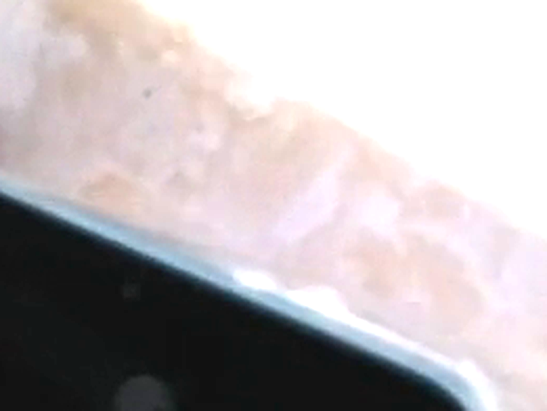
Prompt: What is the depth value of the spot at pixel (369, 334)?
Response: Approx. 114 millimeters.

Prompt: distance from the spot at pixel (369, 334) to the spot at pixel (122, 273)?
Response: Approx. 34 millimeters.

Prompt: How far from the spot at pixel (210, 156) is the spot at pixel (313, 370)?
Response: Approx. 67 millimeters.

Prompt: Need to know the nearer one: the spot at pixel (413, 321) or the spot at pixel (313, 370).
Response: The spot at pixel (313, 370).

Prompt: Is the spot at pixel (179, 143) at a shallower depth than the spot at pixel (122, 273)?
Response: No.

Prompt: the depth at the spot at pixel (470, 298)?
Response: Approx. 133 millimeters.

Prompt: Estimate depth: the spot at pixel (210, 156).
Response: Approx. 174 millimeters.

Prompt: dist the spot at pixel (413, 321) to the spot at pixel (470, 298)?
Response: Approx. 9 millimeters.

